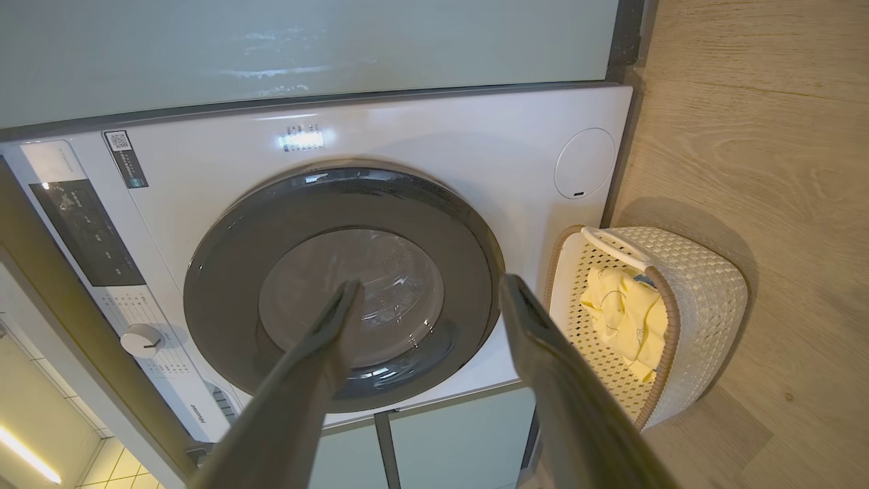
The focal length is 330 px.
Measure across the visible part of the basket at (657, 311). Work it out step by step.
Actual size: about 25.2 cm
Opposite edges: (592, 227), (711, 379)
Size in pixels = sqrt((711 - 592)^2 + (379 - 227)^2) = 193 px
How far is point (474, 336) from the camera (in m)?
0.60
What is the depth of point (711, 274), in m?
0.38
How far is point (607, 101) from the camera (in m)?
0.48
